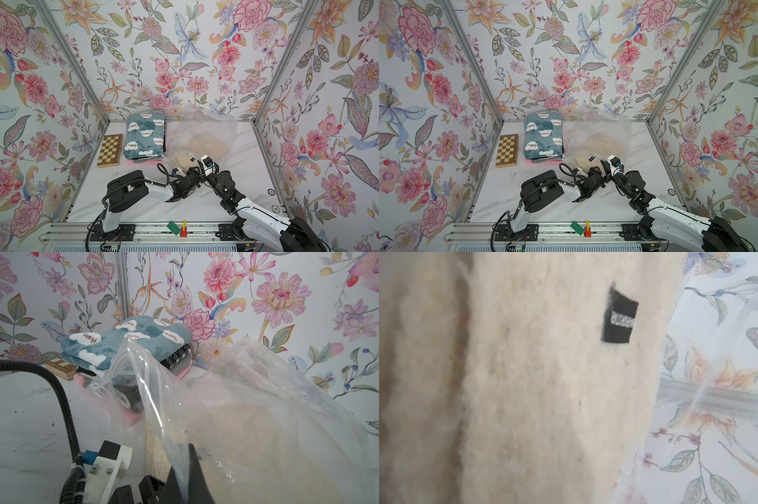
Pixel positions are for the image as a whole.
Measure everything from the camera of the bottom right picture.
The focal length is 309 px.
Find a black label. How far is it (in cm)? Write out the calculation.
Pixel: (620, 319)
Endpoints: (614, 343), (624, 295)
Apparent size = sqrt((624 - 614)^2 + (343 - 295)^2) = 49 px
Physical size ≈ 2.2 cm
Distance = focal length * physical size / apparent size = 309 * 2.2 / 49 = 13.9 cm
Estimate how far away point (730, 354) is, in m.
0.60
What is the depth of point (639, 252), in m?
0.15
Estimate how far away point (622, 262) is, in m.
0.14
